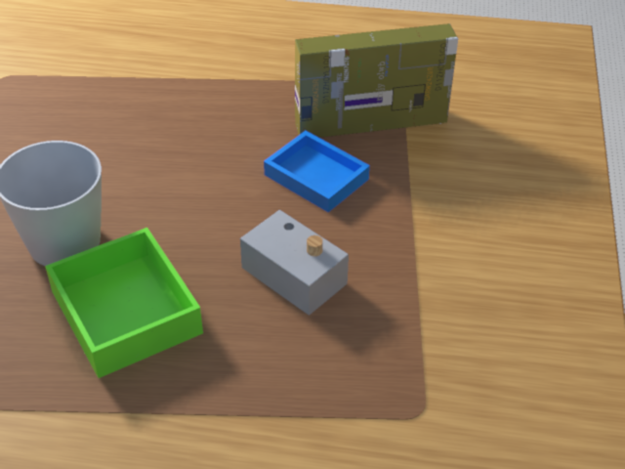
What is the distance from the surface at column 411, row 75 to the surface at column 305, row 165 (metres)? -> 0.126 m
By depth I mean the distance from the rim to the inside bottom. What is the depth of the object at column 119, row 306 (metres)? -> 0.027 m
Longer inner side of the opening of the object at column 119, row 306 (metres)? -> 0.090 m
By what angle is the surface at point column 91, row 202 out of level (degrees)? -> 83 degrees
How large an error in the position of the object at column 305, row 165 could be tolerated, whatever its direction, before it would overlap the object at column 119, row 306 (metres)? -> 0.133 m
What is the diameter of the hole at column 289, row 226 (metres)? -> 0.009 m
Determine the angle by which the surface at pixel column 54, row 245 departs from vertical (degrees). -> 9 degrees
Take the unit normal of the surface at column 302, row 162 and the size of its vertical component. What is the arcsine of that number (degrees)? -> 90 degrees
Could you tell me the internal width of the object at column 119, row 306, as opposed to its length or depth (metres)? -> 0.078 m
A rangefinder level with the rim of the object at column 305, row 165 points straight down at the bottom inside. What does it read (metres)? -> 0.012 m
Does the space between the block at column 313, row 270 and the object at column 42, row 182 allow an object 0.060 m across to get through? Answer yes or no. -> yes
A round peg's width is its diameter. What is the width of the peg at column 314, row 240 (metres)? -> 0.013 m
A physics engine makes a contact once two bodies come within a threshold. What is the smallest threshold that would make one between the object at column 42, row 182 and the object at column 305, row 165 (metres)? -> 0.150 m
